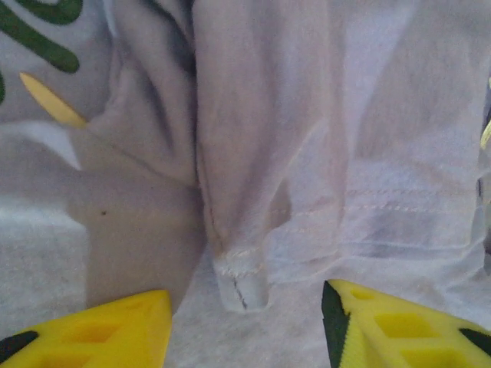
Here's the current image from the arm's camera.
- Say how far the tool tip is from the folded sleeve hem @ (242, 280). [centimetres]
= 0.6
